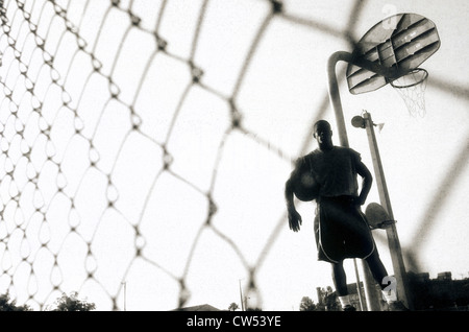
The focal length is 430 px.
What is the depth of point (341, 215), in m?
3.561
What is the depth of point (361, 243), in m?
3.527
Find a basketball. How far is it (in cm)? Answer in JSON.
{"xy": [305, 187], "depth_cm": 379.7}
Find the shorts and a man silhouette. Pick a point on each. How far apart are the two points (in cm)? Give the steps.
Shorts: at (341, 230), depth ≈ 353.0 cm
Man silhouette: at (339, 212), depth ≈ 357.5 cm
Offset in the image plane ≈ 14.2 cm
Depth offset = 357.5 − 353.0 = 4.5 cm
Distance = √(offset in the image plane² + depth offset²) = √(14.2² + 4.5²) = 14.9 cm
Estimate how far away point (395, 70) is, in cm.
556.8
